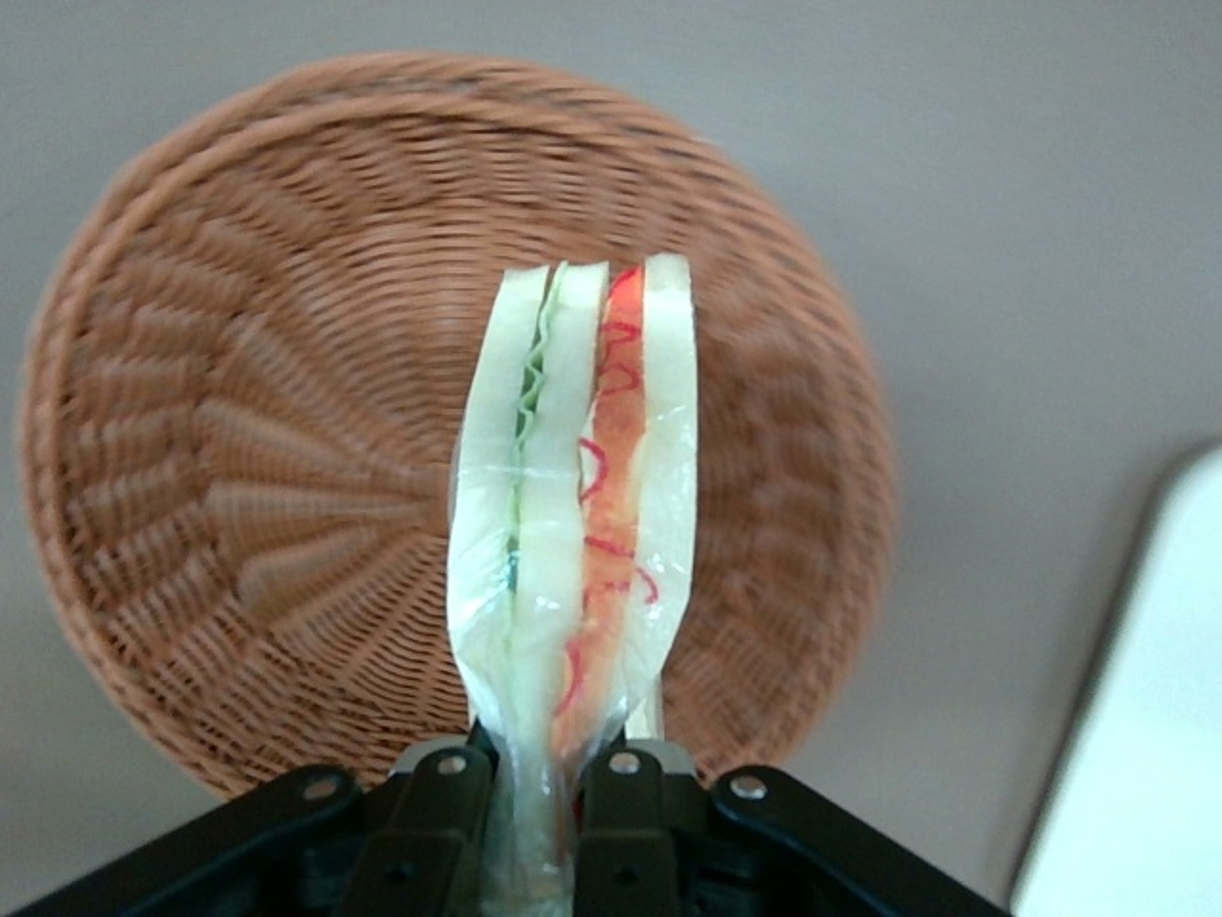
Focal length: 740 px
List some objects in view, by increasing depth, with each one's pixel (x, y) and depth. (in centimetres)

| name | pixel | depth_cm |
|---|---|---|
| brown wicker basket | [251, 367] | 28.1 |
| white tablet | [1131, 824] | 34.3 |

